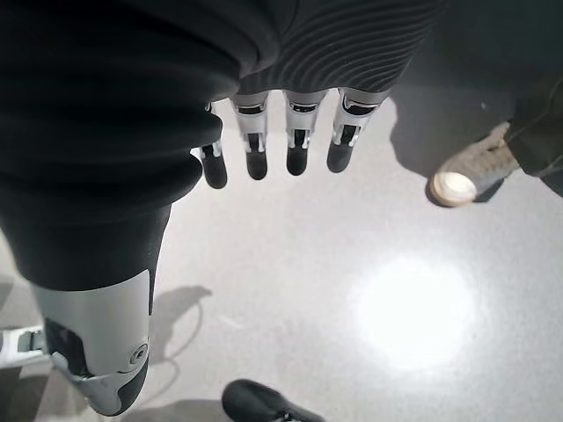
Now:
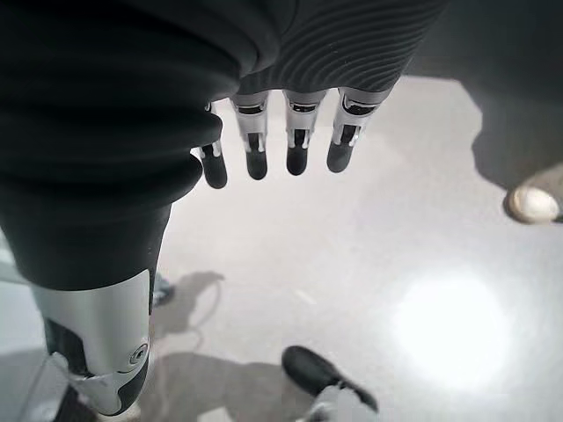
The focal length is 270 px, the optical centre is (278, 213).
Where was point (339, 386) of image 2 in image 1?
[285, 419]
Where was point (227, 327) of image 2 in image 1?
[157, 374]
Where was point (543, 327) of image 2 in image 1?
[480, 310]
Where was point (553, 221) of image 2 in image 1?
[473, 201]
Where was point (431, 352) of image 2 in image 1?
[378, 358]
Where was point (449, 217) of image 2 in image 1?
[377, 212]
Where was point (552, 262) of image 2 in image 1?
[478, 243]
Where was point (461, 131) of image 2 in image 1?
[377, 124]
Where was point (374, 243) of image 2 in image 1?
[308, 249]
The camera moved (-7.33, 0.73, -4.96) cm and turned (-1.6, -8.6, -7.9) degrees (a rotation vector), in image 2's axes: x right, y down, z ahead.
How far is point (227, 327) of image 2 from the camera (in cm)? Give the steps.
Same point in image 1: (157, 374)
Lens distortion: small
With the camera's turn undone = (157, 374) rotated by (1.6, 8.6, 7.9) degrees = (186, 341)
Disparity in x = 186 − 227 = -41 px
Pixels from centre = 186 − 278 = -92 px
Depth = (focal length × move right − pixels from centre × move ahead) ÷ disparity = (270 × (-7.33) − (-92) × (-4.96)) ÷ (-41) = (-1979.1 − 456.32) ÷ (-41) = -2435.42 ÷ (-41) = 59.4 cm
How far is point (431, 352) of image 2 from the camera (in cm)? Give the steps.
Same point in image 1: (378, 358)
Lens distortion: small
With the camera's turn undone = (378, 358) rotated by (1.6, 8.6, 7.9) degrees = (403, 373)
Disparity in x = 403 − 431 = -28 px
Pixels from centre = 403 − 278 = 125 px
Depth = (focal length × move right − pixels from centre × move ahead) ÷ disparity = (270 × (-7.33) − 125 × (-4.96)) ÷ (-28) = (-1979.1 − (-620)) ÷ (-28) = -1359.1 ÷ (-28) = 48.5 cm
